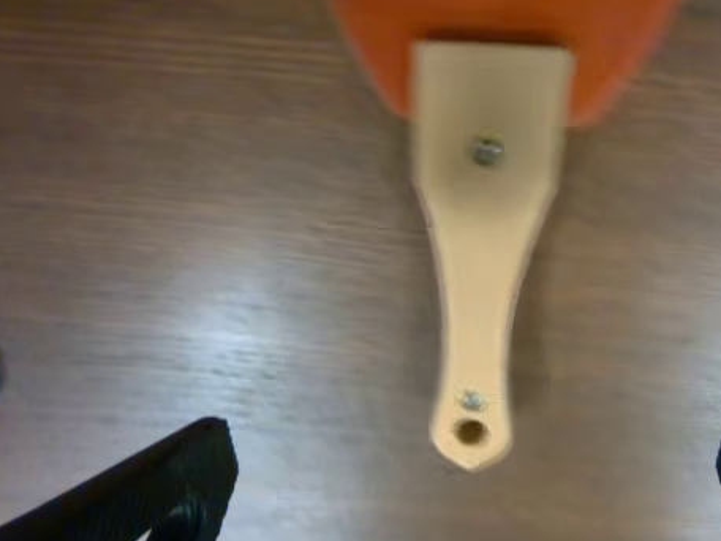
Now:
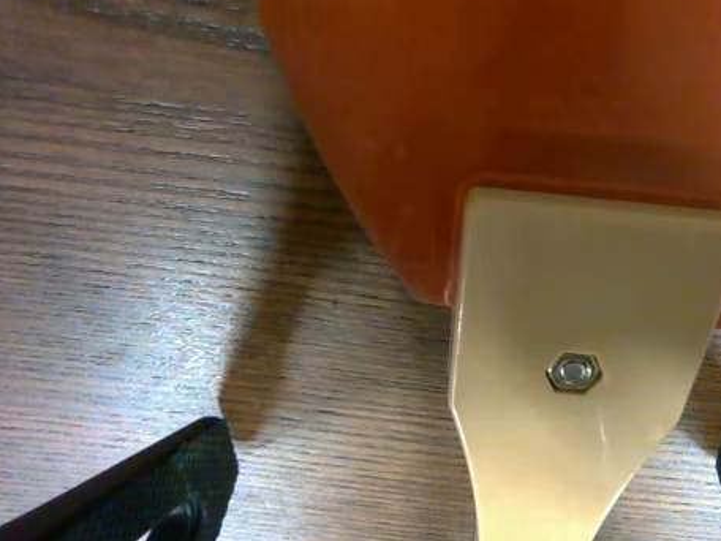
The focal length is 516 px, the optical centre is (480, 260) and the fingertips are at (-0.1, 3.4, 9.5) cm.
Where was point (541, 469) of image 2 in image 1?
[476, 219]
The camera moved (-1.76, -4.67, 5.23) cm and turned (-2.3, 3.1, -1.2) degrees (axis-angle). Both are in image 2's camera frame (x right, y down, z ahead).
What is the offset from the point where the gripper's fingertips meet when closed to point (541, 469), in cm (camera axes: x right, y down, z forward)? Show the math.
In image 1: (476, 219)
Lens distortion: small
With the camera's turn undone = (476, 219) rotated by (2.3, -3.1, 1.2) degrees = (449, 198)
Disparity in y = 198 − 469 = -271 px
Pixels from centre = 198 − 260 = -62 px
Depth = (focal length × move down − pixels from centre × move ahead) / disparity = (516 × (-4.67) − (-62) × 5.23) / (-271) = (-2409.72 − (-324.26)) / (-271) = -2085.46 / (-271) = 7.7 cm
Right of the camera = (x − centre x) × depth / focal length = (541 − 480) × 7.7 / 516 = 0.9 cm
Down from the camera = (y − centre y) × depth / focal length = (469 − 260) × 7.7 / 516 = 3.1 cm
From the fingertips = (right, down, depth) − fingertips = (0.9, 3.1, 7.7) − (-0.1, 3.4, 9.5) = (1.0, -0.3, -1.8) cm
Between the fingers? maybe
